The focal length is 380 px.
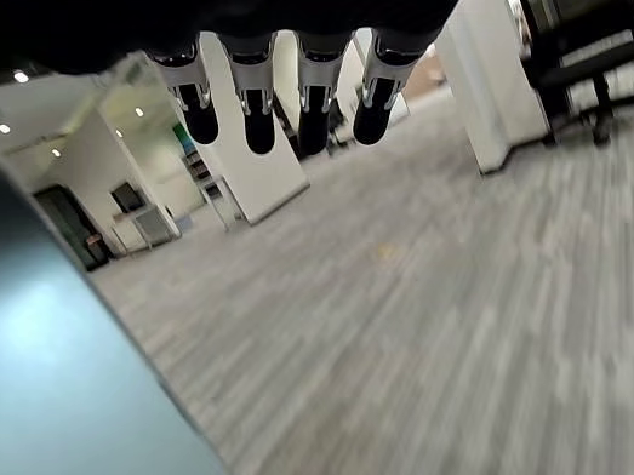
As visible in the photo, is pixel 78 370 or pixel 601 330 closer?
pixel 78 370

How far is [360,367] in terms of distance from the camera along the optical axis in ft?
3.596

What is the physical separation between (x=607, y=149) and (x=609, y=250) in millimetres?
871

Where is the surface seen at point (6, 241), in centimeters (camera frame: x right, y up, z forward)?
(-8.8, -0.1, 10.1)

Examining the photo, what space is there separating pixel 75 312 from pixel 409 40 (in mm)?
118

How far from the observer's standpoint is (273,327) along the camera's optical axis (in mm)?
1504

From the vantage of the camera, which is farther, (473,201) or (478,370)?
(473,201)

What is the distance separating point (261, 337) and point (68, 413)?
1.439 m

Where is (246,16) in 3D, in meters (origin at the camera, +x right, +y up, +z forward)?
(-0.016, 0.050, 0.085)

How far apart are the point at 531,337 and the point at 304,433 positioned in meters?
0.599

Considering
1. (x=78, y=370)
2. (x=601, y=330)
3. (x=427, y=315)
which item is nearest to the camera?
(x=78, y=370)

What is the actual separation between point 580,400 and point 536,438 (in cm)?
11.9

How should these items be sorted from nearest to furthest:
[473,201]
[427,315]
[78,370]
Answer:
[78,370] → [427,315] → [473,201]

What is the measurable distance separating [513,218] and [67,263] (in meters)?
1.646

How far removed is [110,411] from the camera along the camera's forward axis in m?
0.096

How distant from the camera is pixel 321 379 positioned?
3.662 ft

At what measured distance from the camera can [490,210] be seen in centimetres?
168.5

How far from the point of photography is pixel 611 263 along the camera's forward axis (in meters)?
1.096

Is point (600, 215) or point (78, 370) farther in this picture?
point (600, 215)

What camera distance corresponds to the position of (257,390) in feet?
3.872

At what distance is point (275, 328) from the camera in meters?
1.500

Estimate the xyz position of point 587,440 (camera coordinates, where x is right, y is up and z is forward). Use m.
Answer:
(0.468, -0.354, 0.703)

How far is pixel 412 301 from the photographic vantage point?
4.279ft
